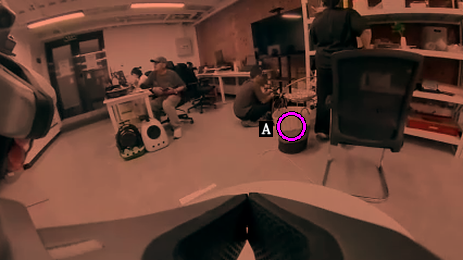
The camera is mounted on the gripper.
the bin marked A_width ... 0.35m
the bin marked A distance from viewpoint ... 1.51m
